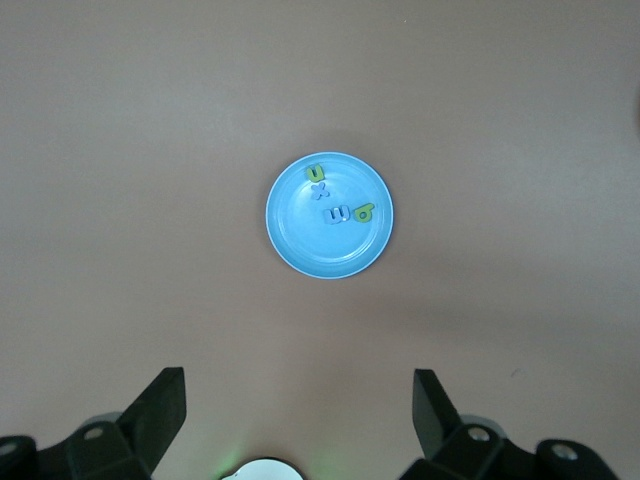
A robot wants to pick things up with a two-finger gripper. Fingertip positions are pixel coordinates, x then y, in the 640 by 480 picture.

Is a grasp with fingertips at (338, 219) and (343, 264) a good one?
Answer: No

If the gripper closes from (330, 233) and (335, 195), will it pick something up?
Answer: Yes

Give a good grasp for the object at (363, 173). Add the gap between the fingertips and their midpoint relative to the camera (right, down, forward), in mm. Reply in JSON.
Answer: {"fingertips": [[328, 197], [330, 234]], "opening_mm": 60, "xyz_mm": [10, -46, 630]}

